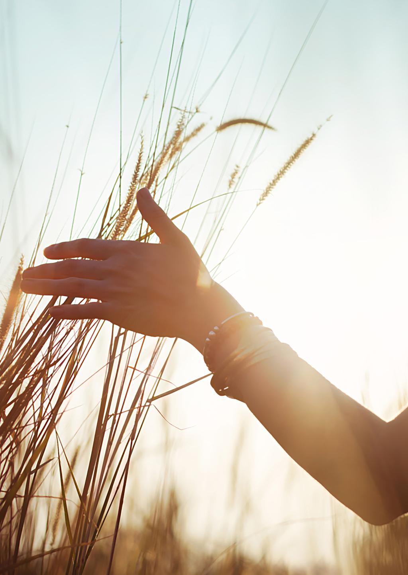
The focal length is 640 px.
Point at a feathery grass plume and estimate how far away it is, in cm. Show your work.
Location: (129, 200)
Endpoints: (116, 239), (142, 134)
Size in the image = sqrt((142 - 116)^2 + (239 - 134)^2) = 108 px
Real size: about 9.5 cm
Distance = focal length * real size / size in the image = 640 * 9.5 / 108 = 56.3 cm
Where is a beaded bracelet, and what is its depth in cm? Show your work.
Location: (244, 359)
Endpoints: (213, 389), (273, 331)
Size in the image = sqrt((273 - 213)^2 + (389 - 331)^2) = 83 px
Real size: about 6.4 cm
Distance = focal length * real size / size in the image = 640 * 6.4 / 83 = 49.3 cm
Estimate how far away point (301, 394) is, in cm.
46.2
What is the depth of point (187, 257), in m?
0.519
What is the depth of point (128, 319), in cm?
50.3
